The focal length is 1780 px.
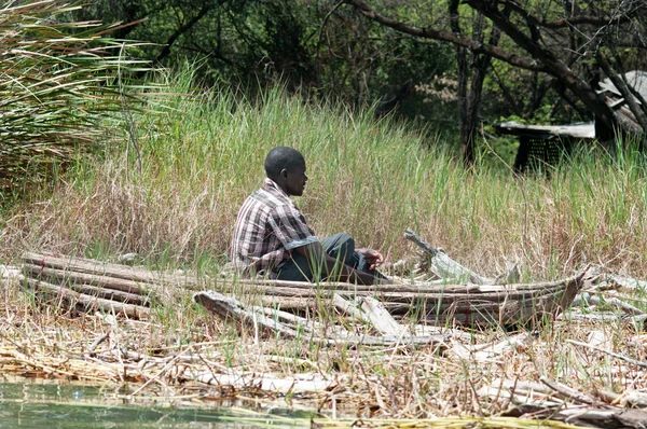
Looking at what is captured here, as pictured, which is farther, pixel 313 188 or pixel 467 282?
pixel 313 188

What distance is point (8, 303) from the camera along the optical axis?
10227 millimetres

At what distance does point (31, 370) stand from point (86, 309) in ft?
6.86

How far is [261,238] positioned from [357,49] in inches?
842

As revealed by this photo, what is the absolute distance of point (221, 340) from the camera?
8422 mm

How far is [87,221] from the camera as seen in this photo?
13336 millimetres

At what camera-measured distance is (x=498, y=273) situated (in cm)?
1275

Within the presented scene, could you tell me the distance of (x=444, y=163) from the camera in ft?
59.0

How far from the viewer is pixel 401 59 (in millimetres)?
35094

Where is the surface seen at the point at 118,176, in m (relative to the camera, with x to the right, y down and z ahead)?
(-1.60, -0.30, 13.82)

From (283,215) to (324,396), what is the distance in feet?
11.8

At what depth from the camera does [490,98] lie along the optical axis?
4456 centimetres

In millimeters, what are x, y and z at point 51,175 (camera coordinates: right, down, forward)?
(-2231, -323, 14555)

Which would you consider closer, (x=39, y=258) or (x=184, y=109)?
(x=39, y=258)

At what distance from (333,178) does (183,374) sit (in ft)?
26.7

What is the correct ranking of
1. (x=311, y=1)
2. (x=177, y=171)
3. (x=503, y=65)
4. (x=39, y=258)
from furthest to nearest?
(x=503, y=65), (x=311, y=1), (x=177, y=171), (x=39, y=258)

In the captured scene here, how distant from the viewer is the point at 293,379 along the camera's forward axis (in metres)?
7.37

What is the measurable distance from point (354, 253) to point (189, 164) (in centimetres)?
402

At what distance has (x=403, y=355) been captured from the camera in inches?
327

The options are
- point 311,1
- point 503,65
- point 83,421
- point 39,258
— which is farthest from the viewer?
point 503,65

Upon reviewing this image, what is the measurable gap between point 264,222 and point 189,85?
6929 mm

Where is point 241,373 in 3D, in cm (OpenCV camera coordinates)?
(-36, 69, 765)

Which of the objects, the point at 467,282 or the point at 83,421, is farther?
the point at 467,282
